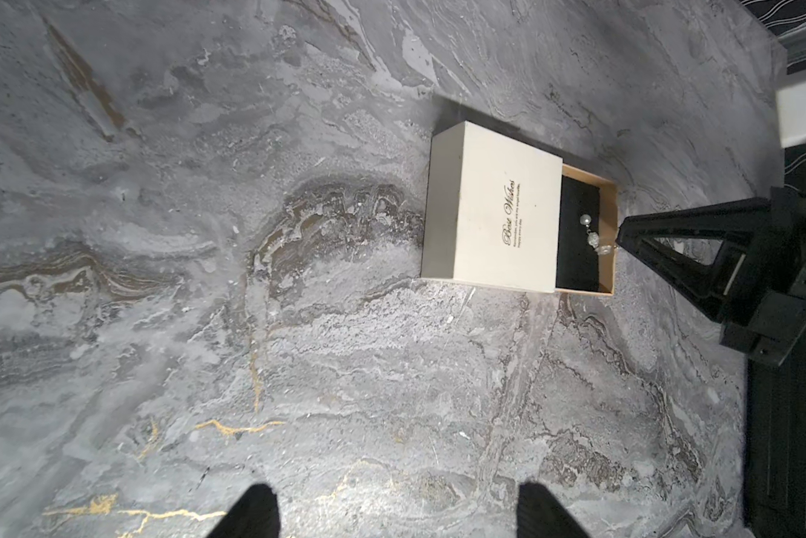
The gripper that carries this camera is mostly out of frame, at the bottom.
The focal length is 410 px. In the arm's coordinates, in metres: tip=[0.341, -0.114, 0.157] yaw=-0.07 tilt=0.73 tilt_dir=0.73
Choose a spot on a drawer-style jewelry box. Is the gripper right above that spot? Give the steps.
Drawer-style jewelry box: at (494, 213)
Spot straight below the gripper: (258, 387)
Offset right in the image ≈ 0.138 m
Offset up in the image ≈ 0.095 m
Image right, in the arm's axes = (cos(yaw), sin(yaw)) = (cos(-0.07), sin(-0.07)) = (0.998, -0.070)
Image up, in the arm's axes = (-sin(yaw), cos(yaw)) = (0.070, 0.998)
Move = offset right × image right + offset up × image up = 0.138 × (0.998, -0.070) + 0.095 × (0.070, 0.998) = (0.144, 0.085) m
Goal = tip + move = (0.341, -0.114) + (0.144, 0.085) = (0.485, -0.029) m
Distance to move = √(0.144² + 0.085²) = 0.167 m
Lined up (within 0.02 m)? 0.167 ≥ 0.02, so no
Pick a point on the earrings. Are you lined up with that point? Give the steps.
Earrings: at (591, 234)
Spot straight below the gripper: (258, 387)
Offset right in the image ≈ 0.257 m
Offset up in the image ≈ 0.090 m
Image right, in the arm's axes = (cos(yaw), sin(yaw)) = (cos(-0.07), sin(-0.07)) = (0.998, -0.070)
Image up, in the arm's axes = (-sin(yaw), cos(yaw)) = (0.070, 0.998)
Move = offset right × image right + offset up × image up = 0.257 × (0.998, -0.070) + 0.090 × (0.070, 0.998) = (0.263, 0.072) m
Goal = tip + move = (0.341, -0.114) + (0.263, 0.072) = (0.604, -0.042) m
Distance to move = √(0.263² + 0.072²) = 0.273 m
Lined up (within 0.02 m)? 0.273 ≥ 0.02, so no
